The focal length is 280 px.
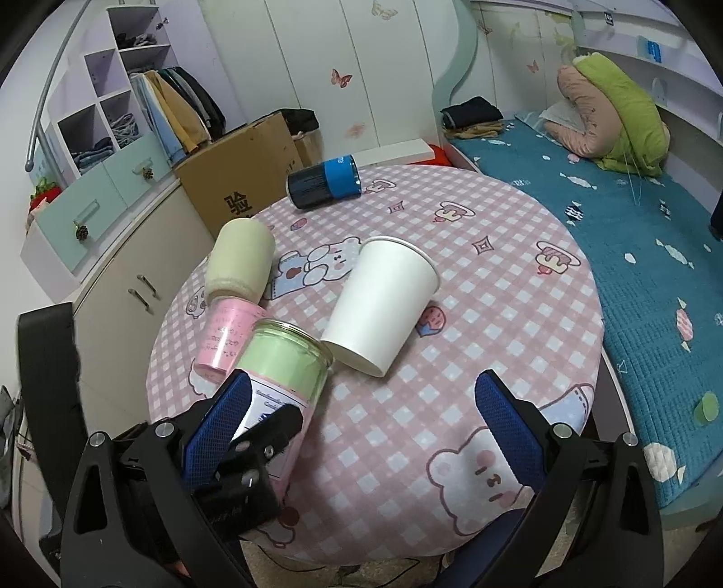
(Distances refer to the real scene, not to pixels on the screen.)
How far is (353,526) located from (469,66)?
1.892 metres

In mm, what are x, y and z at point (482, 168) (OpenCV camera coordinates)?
(508, -525, 1003)

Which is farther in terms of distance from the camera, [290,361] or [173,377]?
[173,377]

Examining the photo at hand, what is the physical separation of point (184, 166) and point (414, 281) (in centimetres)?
115.8

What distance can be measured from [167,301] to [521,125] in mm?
2057

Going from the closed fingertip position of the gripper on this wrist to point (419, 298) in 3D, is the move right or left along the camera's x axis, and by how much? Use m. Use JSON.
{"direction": "right", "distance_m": 0.041}

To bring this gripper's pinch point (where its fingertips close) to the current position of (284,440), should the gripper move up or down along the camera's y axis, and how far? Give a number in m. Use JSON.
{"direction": "down", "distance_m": 0.033}

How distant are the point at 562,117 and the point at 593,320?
1464 mm

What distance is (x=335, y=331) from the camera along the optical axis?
184 mm

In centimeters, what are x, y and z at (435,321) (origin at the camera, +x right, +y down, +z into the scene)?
(6.3, 2.3, 22.9)

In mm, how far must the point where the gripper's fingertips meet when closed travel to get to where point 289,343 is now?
67

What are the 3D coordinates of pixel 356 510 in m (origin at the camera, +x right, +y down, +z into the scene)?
(-0.003, 0.140, 0.141)

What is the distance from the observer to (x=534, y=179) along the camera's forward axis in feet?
2.774

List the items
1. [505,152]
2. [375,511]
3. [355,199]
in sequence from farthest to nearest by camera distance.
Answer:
[505,152] → [355,199] → [375,511]

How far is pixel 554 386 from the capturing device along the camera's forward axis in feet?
0.515

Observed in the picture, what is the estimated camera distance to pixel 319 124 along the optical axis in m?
1.438

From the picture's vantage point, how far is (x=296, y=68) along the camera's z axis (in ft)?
3.827

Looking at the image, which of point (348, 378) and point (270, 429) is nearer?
point (270, 429)

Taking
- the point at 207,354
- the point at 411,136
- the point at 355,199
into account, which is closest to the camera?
the point at 207,354

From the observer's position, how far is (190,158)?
2.938 feet

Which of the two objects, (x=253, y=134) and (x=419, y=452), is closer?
(x=419, y=452)

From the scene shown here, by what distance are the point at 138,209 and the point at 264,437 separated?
1.191m

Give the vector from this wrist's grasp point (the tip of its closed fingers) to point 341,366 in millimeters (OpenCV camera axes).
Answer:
(-17, 23, 95)

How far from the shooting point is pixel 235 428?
0.300 feet

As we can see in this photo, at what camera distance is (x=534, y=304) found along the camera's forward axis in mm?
208

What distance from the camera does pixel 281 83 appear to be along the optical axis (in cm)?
122.5

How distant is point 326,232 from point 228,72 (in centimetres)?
160.6
